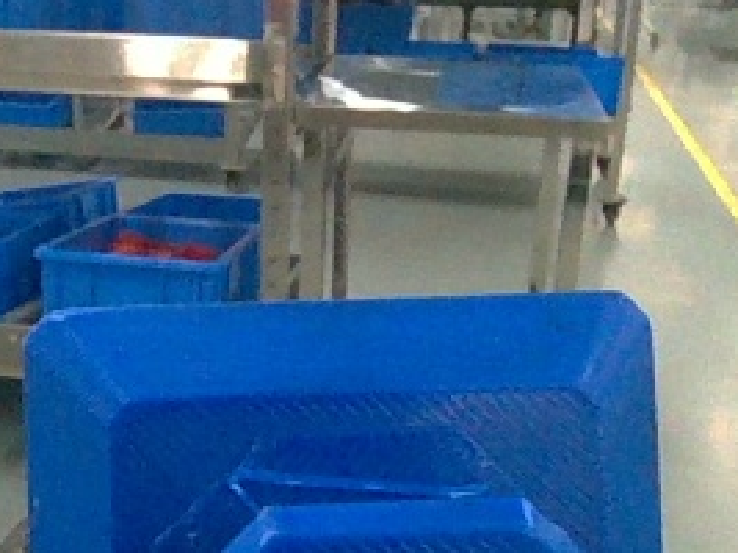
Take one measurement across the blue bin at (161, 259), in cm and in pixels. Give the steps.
Real size: about 39.4 cm
Opposite edges: (43, 266), (253, 255)
Size in the image = sqrt((253 - 43)^2 + (266 - 255)^2) = 210 px
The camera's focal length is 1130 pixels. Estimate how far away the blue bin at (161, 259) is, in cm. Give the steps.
Distance from the camera = focal length * real size / size in the image = 1130 * 39.4 / 210 = 212.0 cm
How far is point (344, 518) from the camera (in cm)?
6.8
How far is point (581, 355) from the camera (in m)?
0.078
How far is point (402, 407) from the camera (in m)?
0.075
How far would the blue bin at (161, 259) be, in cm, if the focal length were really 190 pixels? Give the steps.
Distance from the camera = focal length * real size / size in the image = 190 * 39.4 / 210 = 35.6 cm
